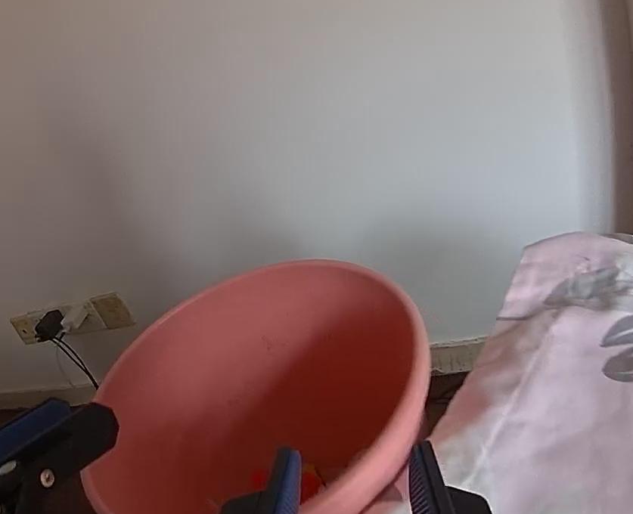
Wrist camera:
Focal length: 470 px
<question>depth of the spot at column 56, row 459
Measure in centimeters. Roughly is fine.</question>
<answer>12 cm</answer>
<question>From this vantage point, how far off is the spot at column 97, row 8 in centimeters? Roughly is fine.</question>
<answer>61 cm</answer>
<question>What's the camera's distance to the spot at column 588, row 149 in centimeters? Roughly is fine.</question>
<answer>60 cm</answer>
